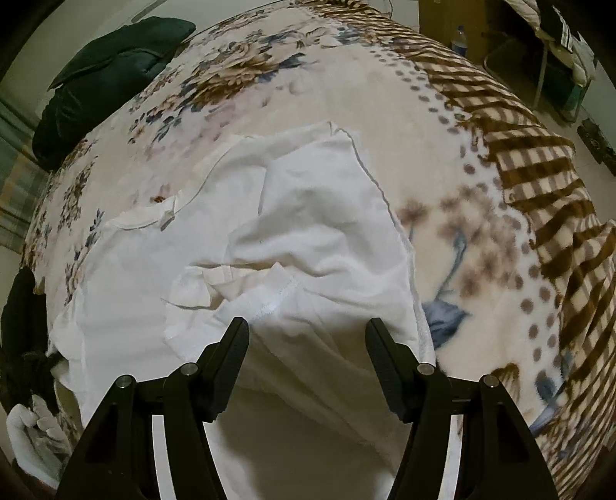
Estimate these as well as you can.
Q: From where the camera sits, does the surface at (244, 124) lie nearer than the surface at (480, 250)? Yes or no?
A: no
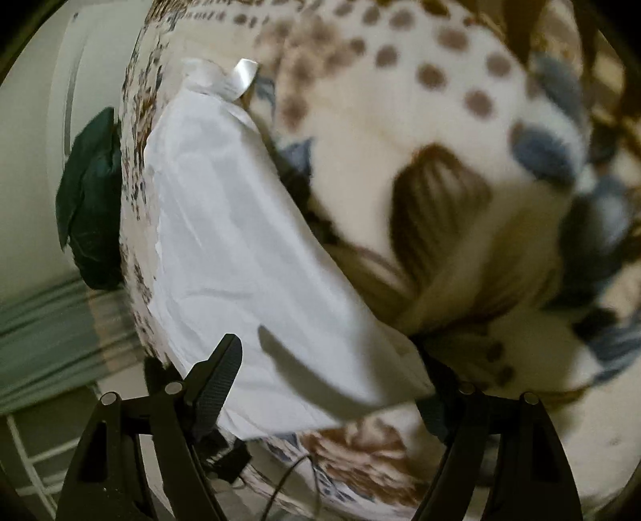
Q: From where the camera sits, does the surface at (403, 328) lie nearer than the surface at (415, 162)? Yes or no?
A: no
